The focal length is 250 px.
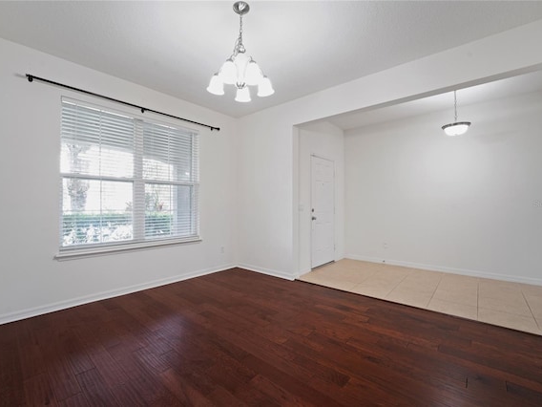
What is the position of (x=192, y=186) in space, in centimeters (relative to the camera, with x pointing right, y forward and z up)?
(-133, 408, 28)

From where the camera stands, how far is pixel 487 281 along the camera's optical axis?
392cm

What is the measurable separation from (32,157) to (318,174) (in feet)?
13.3

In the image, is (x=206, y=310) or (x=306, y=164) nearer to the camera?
(x=206, y=310)

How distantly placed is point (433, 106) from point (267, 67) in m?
3.12

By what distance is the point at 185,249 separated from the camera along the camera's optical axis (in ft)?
12.9

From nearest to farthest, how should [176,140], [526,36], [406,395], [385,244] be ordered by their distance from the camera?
[406,395] → [526,36] → [176,140] → [385,244]

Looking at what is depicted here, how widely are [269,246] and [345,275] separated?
1378 mm

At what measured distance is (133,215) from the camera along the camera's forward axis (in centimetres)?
336

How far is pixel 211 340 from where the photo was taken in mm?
2158

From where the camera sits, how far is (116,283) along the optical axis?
3154 mm

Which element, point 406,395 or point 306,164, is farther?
point 306,164

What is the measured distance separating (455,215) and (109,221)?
5470 mm

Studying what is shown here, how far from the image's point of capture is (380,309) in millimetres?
2893

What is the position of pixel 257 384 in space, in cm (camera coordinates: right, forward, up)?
(-10, 164, -121)

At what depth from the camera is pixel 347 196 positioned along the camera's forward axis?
5678 mm

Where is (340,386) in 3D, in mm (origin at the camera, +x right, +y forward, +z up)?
(452, 1636, -1203)

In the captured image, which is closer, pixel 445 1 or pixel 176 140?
pixel 445 1

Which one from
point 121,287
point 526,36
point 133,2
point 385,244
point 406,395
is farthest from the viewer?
point 385,244

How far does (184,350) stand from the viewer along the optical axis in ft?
6.59

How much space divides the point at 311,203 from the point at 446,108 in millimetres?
2850

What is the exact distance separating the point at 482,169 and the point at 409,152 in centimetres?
113

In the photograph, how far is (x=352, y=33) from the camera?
7.92ft
